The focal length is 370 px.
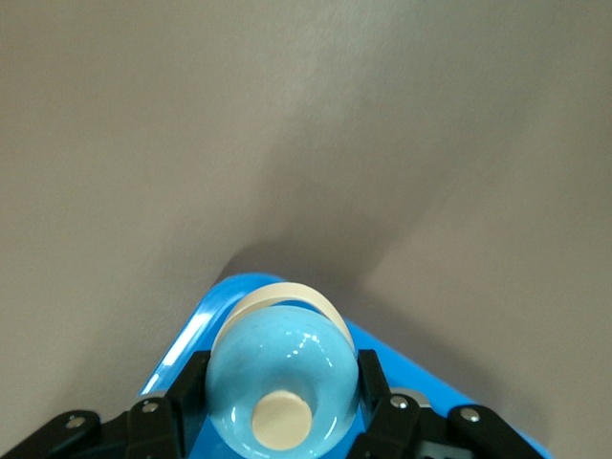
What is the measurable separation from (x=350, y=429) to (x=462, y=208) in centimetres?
17.0

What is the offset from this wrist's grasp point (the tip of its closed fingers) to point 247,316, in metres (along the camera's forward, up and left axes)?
(-0.025, 0.028, 0.012)

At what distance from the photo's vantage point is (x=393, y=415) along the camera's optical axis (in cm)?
10.6

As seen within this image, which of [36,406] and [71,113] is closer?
[71,113]

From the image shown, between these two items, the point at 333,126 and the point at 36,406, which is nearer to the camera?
the point at 333,126

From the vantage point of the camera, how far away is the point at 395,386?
0.22m

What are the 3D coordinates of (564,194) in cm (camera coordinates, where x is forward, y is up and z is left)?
(23.9, 2.4, -16.7)

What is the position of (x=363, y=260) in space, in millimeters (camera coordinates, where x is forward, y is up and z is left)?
(242, -19, -36)

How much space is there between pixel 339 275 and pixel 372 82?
122 millimetres

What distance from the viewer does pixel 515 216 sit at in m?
0.24

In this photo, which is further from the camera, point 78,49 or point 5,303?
point 5,303

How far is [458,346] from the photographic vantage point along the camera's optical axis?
25.4cm

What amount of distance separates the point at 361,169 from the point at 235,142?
0.08 metres

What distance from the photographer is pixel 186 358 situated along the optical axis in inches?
8.30

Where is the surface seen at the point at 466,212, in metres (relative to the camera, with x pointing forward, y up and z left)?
(0.239, 0.012, -0.102)

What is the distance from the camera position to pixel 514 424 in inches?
10.44

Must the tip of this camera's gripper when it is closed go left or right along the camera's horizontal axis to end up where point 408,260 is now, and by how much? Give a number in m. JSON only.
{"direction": "right", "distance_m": 0.077}

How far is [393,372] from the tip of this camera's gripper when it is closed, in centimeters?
8.5

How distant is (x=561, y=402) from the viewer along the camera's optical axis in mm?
263

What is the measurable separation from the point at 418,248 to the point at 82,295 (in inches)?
8.67

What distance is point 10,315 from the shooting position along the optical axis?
23.9 centimetres

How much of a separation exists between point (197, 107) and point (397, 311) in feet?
0.60

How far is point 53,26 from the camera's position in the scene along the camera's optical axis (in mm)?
212

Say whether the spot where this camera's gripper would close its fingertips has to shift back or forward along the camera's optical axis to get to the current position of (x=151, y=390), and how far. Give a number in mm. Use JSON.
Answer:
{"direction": "forward", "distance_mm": 47}

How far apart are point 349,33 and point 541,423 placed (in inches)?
11.75
